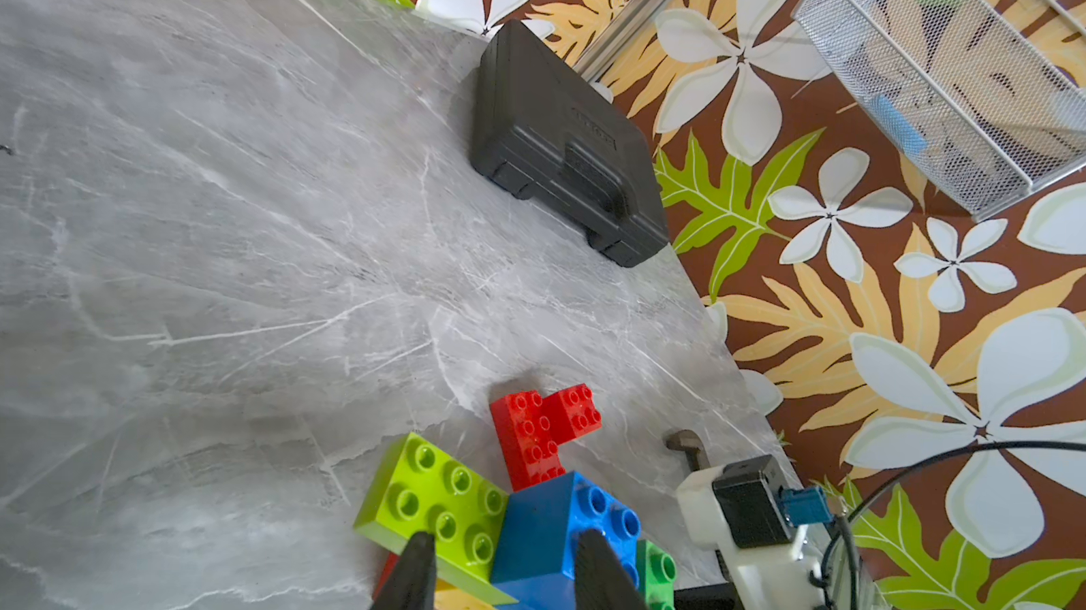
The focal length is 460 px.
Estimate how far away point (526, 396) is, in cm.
32.1
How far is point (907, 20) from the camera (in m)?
0.508
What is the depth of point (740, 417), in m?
0.566
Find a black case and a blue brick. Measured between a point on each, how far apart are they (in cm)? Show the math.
Black case: pixel (559, 148), depth ≈ 42.0 cm
Blue brick: pixel (559, 508), depth ≈ 15.2 cm
Offset across the image ≈ 19.7 cm
Depth offset = 42.0 - 15.2 = 26.8 cm
Distance = √(offset across the image² + depth offset²) = √(19.7² + 26.8²) = 33.3 cm
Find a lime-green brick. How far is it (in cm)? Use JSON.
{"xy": [428, 494], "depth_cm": 16.1}
